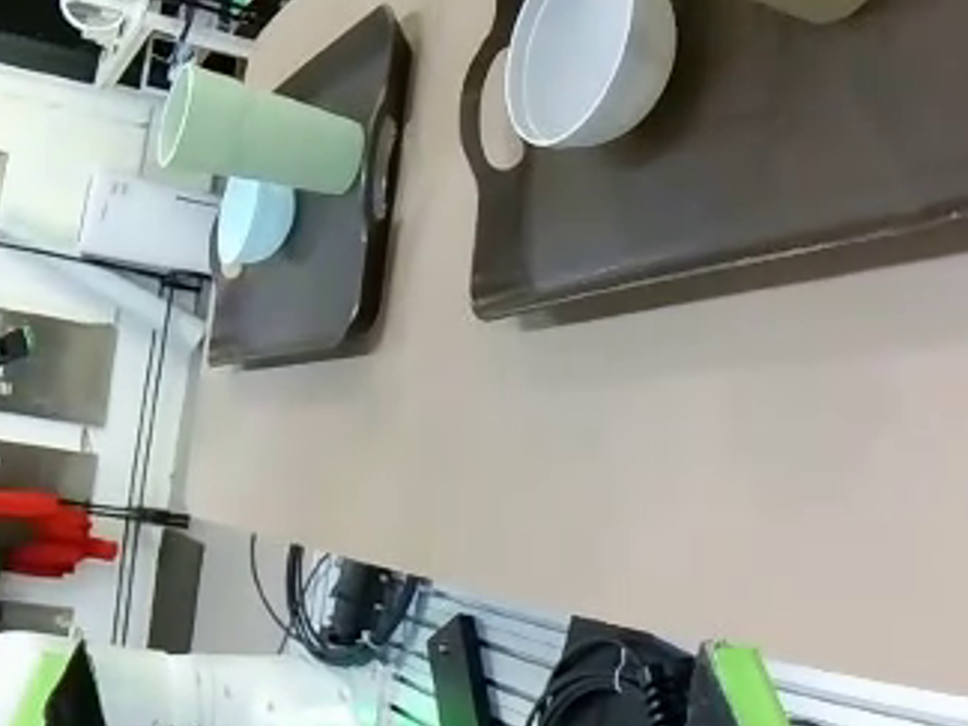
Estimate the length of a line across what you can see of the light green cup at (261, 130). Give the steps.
Actual size ≈ 7.0 cm
Endpoints: (254, 176), (268, 91)
Apparent size = √((268 - 254)² + (176 - 91)²) = 86 px
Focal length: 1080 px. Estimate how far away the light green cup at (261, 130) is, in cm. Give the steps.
Distance from the camera = focal length · actual size / apparent size = 1080 · 7.0 / 86 = 87.9 cm
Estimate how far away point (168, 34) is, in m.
3.289
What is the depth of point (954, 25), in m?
0.369
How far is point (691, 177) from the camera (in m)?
0.508
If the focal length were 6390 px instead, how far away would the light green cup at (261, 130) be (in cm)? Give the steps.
Distance from the camera = focal length · actual size / apparent size = 6390 · 7.0 / 86 = 520.1 cm
